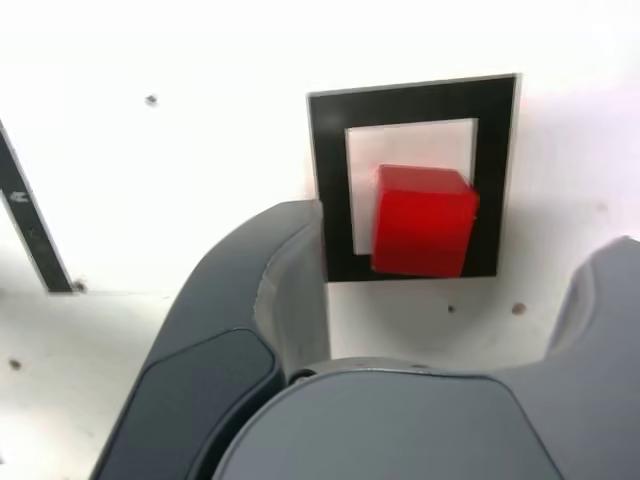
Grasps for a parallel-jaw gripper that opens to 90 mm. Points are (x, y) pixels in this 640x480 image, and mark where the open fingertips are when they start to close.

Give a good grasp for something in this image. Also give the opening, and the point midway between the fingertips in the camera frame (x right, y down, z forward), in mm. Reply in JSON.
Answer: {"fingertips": [[353, 210], [476, 217]], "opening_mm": 63, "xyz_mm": [50, -14, 200]}

